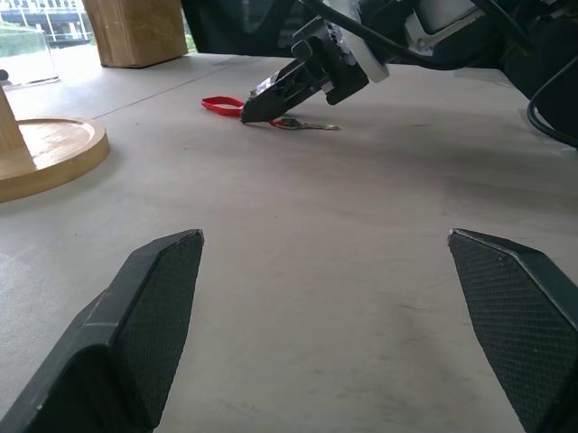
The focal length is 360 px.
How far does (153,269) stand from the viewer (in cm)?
7.1

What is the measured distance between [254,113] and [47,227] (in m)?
0.18

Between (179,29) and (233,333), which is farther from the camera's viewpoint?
(179,29)

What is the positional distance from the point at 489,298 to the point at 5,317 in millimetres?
162

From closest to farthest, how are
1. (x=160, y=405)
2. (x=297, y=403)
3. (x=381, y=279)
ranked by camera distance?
(x=160, y=405) < (x=297, y=403) < (x=381, y=279)

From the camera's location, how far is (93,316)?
0.06 m

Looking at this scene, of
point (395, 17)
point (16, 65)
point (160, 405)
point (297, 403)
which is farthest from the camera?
point (16, 65)

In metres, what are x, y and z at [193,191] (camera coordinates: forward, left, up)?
(0.212, 0.057, 0.016)

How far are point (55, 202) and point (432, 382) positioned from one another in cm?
21.2

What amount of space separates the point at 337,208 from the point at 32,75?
46.1 cm

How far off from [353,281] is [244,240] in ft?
0.18

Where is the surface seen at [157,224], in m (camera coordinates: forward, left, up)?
(0.184, 0.068, -0.003)

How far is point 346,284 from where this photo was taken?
0.15m

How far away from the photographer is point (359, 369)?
113mm

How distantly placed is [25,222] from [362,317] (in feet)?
0.59

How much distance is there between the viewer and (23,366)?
0.12 metres

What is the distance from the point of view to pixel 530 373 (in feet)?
0.22

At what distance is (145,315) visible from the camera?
0.07 meters

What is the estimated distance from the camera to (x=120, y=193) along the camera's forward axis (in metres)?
0.21

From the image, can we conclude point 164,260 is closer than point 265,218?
Yes

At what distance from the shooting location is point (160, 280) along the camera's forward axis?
0.07 metres

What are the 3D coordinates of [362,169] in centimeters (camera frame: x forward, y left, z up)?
(23.8, -4.9, 3.3)

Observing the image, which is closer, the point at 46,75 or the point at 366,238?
the point at 366,238
